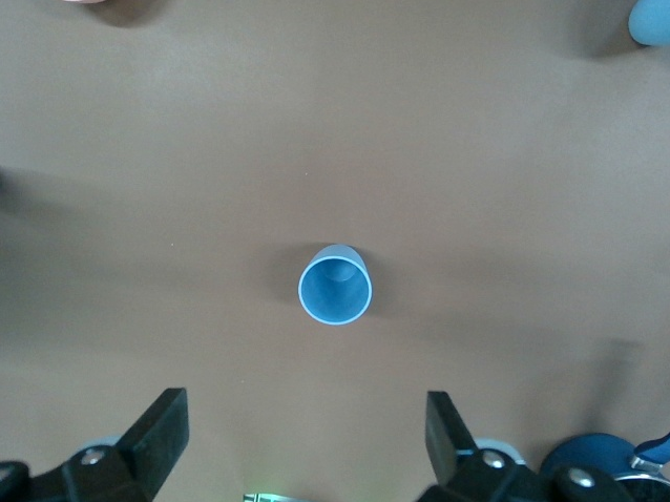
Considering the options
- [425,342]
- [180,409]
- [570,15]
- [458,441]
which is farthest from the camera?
[425,342]

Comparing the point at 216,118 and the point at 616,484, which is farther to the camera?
the point at 216,118

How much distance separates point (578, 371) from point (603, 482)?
55.5 cm

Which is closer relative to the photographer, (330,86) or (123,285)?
(330,86)

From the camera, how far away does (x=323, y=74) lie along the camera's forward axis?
475mm

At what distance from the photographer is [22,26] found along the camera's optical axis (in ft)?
1.570

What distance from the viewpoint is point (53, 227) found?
543 millimetres

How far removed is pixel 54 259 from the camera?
556 millimetres

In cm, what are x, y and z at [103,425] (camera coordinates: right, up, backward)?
(-35.9, -27.1, -62.5)

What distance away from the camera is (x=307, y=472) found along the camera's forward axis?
0.628 metres

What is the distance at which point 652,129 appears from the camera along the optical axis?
472 mm

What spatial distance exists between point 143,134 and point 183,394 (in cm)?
44.5

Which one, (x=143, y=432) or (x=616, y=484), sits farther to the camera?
(x=143, y=432)

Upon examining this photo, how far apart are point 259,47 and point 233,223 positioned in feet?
0.699

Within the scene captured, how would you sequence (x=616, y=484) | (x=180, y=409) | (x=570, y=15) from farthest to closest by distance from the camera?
(x=570, y=15) → (x=180, y=409) → (x=616, y=484)

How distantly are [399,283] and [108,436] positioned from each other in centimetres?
51.2

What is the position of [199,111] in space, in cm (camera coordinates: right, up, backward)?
(-16.5, 16.9, -49.4)

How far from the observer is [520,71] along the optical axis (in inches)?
18.24

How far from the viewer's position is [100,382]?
0.604 m

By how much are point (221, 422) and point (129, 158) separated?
0.400 metres

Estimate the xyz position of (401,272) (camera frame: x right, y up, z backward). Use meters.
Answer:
(0.088, -0.028, -0.535)

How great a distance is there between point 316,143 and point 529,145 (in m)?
0.257

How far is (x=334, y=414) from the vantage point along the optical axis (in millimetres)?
597
